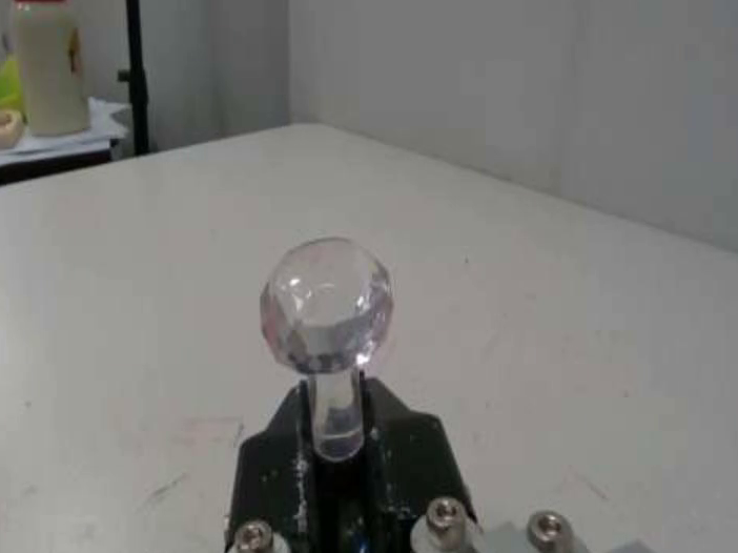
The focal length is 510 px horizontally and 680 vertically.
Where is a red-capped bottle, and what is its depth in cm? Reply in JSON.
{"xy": [44, 48], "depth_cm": 70.3}
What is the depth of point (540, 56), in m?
0.382
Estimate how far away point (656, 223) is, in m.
0.351
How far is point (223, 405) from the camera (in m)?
0.213
